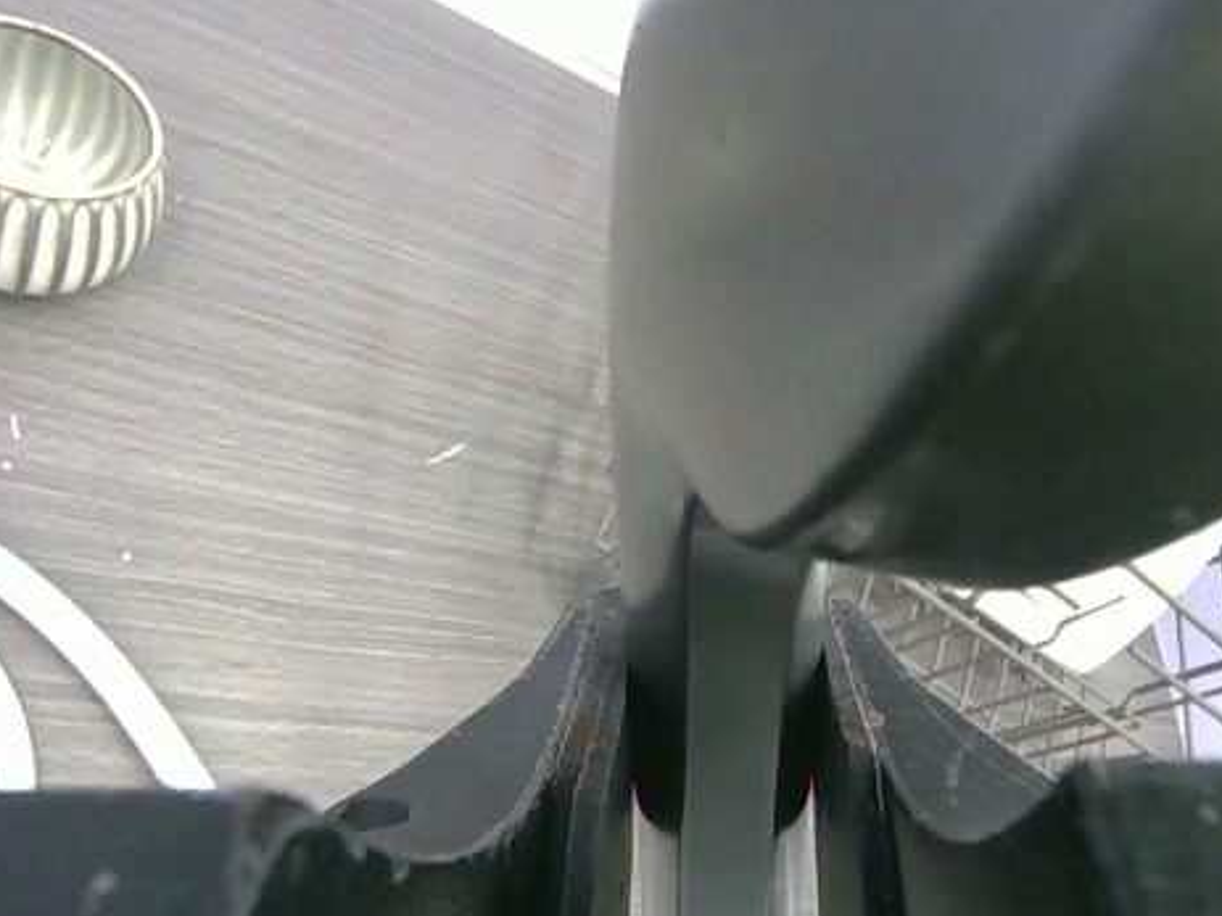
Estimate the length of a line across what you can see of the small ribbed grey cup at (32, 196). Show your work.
True span ≈ 10.5 cm
Edges: (32, 25), (32, 294)
Span in the image = 294 - 25 = 269 px
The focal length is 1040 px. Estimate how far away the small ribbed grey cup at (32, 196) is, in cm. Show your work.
Distance = focal length * true span / span in the image = 1040 * 10.5 / 269 = 40.6 cm
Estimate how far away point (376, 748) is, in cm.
45.3
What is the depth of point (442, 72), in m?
0.640
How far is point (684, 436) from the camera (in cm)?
9.2
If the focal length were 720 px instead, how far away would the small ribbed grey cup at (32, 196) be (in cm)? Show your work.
Distance = focal length * true span / span in the image = 720 * 10.5 / 269 = 28.1 cm
